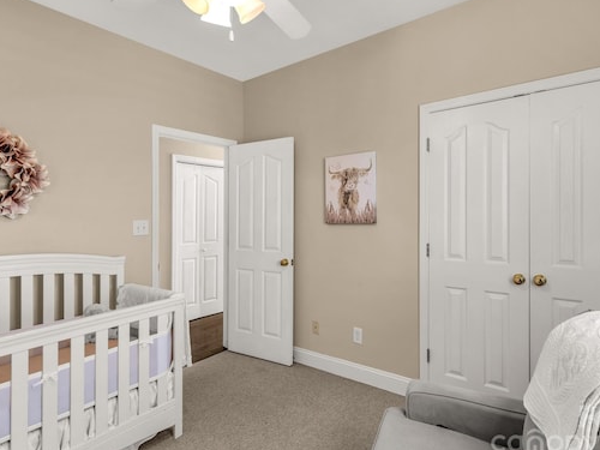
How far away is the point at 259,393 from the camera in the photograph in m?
2.58

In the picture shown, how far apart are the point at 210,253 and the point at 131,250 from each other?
5.82 ft

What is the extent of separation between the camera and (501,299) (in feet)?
6.84

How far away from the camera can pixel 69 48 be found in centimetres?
243

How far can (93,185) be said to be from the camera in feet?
8.42

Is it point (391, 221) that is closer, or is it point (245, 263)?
point (391, 221)

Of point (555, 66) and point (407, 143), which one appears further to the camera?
point (407, 143)

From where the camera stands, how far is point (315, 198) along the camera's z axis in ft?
9.79

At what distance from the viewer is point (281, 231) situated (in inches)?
121

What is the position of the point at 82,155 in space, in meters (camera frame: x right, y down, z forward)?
(-1.45, -0.47, 2.51)

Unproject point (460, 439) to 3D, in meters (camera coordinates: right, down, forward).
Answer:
(0.56, 0.74, 1.24)

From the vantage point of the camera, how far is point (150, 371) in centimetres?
199

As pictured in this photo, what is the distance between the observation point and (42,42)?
7.61ft

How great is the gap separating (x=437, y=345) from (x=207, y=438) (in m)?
1.50

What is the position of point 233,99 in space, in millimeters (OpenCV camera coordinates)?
(-618, -1187, 3430)

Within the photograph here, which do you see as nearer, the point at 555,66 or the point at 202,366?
the point at 555,66

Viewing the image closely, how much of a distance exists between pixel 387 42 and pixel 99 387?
269cm

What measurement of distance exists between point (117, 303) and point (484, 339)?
2.40 meters

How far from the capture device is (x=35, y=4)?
2284 mm

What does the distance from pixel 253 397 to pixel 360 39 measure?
2.67m

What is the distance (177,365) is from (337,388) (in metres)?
1.18

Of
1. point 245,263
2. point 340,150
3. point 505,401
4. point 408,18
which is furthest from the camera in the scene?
point 245,263

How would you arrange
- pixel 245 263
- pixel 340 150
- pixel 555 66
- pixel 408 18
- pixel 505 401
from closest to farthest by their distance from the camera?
pixel 505 401, pixel 555 66, pixel 408 18, pixel 340 150, pixel 245 263
